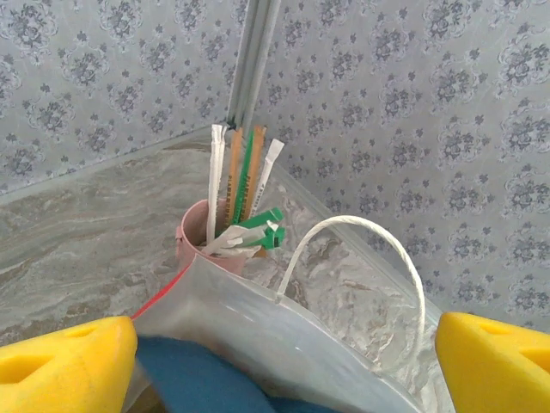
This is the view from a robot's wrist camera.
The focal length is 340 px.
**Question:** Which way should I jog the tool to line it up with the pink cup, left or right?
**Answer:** Left.

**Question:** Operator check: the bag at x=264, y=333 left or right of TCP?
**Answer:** Easy: left.

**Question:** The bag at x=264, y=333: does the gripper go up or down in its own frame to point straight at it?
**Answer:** Move down.

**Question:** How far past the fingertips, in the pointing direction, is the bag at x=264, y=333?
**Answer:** 107 mm along the approach axis.

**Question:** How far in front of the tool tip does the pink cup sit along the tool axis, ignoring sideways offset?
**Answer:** Close to 330 mm.

